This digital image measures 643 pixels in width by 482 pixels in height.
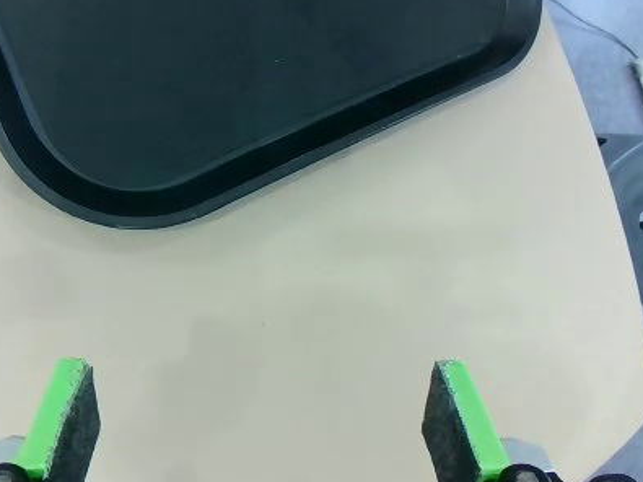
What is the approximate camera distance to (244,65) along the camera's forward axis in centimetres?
23.4

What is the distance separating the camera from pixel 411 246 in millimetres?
271

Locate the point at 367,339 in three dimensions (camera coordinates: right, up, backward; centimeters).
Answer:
(2.1, -4.4, -26.4)

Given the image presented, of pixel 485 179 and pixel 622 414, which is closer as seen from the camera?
pixel 485 179

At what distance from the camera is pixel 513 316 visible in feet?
0.97

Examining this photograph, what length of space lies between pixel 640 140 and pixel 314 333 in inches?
37.52

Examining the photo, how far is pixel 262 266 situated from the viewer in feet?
0.81

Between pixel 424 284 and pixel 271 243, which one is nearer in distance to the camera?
pixel 271 243

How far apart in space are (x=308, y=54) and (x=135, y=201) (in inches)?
3.78

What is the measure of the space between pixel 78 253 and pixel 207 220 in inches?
2.12

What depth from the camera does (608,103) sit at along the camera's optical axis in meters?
1.45

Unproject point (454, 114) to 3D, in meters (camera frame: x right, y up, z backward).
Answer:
(0.066, 0.061, -0.278)

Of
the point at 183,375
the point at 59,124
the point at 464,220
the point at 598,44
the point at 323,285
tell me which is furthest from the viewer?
the point at 598,44

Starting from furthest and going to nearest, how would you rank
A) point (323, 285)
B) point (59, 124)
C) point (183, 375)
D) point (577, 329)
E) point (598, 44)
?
point (598, 44)
point (577, 329)
point (323, 285)
point (183, 375)
point (59, 124)

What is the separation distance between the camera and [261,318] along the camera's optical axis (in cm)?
24.5

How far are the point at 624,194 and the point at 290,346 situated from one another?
2.906 ft

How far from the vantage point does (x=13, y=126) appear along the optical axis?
0.641ft

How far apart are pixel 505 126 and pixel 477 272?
7.6 cm

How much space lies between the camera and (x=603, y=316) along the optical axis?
0.32 metres

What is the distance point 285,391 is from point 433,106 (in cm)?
14.0

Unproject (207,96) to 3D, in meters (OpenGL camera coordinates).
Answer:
(-0.045, 0.058, -0.229)

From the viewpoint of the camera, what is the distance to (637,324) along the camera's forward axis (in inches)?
13.26

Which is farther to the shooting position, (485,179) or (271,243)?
(485,179)
